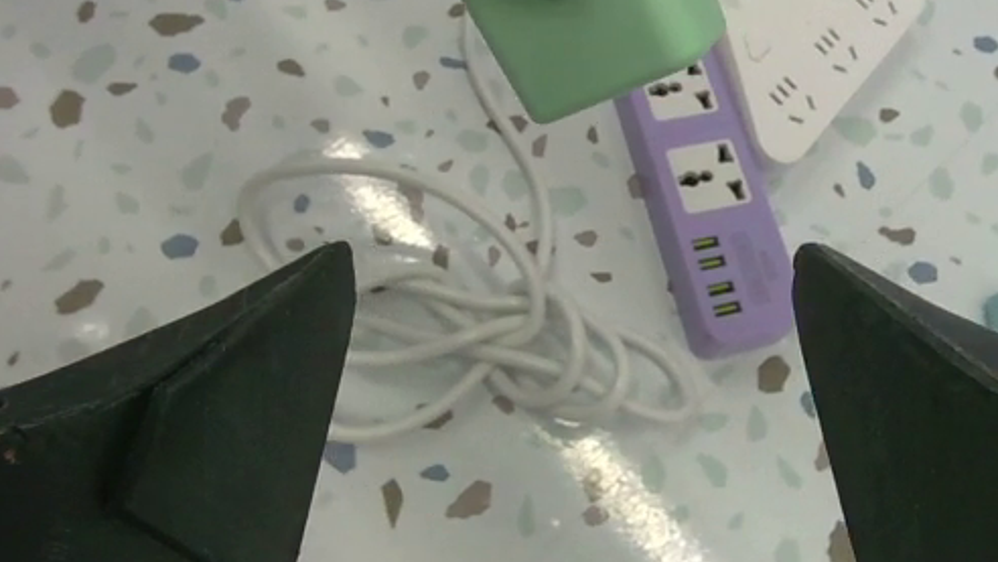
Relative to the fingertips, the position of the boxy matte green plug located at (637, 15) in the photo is higher.
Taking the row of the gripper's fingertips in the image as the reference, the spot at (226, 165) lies above it.
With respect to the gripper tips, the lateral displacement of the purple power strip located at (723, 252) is 6.6 cm right.
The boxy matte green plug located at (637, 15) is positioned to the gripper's right.
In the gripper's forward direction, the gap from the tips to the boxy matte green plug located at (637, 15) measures 2.9 cm.
